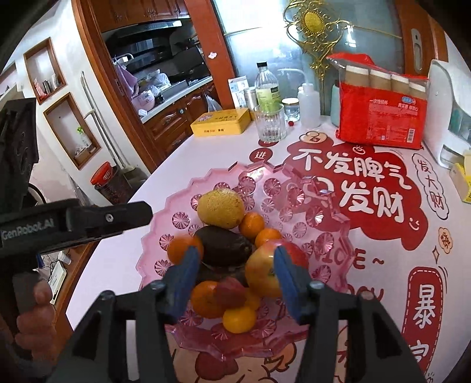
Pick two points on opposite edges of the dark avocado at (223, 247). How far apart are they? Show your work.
True size: about 5.2 cm
Edge pixels: (223, 228), (223, 266)
Size in the image = 266 - 228 = 38 px
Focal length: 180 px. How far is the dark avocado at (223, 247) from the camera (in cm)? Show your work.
Distance = focal length * true size / size in the image = 180 * 5.2 / 38 = 24.6 cm
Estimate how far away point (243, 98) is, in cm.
56.9
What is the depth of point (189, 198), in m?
0.299
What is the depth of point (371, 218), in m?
0.243
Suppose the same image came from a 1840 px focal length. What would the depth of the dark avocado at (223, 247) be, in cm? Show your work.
Distance = focal length * true size / size in the image = 1840 * 5.2 / 38 = 251.8 cm
